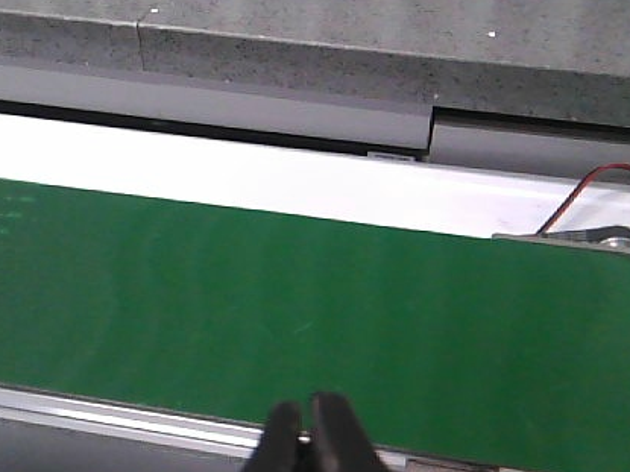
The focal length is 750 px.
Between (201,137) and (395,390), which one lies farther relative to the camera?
(201,137)

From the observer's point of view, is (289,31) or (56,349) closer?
(56,349)

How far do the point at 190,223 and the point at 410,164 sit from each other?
0.788ft

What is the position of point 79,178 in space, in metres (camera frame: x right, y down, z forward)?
(-0.180, -0.044, 0.572)

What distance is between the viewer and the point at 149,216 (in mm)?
414

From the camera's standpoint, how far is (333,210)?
54.6 cm

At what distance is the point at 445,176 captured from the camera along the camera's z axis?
1.914 ft

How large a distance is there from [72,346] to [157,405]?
0.054m

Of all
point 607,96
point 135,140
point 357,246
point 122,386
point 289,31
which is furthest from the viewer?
point 135,140

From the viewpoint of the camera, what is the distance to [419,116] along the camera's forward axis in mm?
583

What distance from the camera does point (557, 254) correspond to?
39.9 centimetres

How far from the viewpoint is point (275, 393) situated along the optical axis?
321mm

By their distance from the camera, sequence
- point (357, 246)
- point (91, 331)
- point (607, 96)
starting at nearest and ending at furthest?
point (91, 331)
point (357, 246)
point (607, 96)

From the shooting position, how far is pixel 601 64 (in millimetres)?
532

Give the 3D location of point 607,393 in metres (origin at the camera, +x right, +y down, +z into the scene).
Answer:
(0.126, 0.068, 0.325)

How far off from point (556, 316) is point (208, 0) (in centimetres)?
39.0

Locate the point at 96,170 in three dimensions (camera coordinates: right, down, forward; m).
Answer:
(-0.170, -0.051, 0.581)

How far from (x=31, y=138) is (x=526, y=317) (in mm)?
437

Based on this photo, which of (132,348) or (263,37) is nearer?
(132,348)

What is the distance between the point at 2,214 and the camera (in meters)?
0.411

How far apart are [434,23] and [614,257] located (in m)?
0.264

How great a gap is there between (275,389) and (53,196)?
18.8cm

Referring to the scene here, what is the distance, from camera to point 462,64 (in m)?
0.534
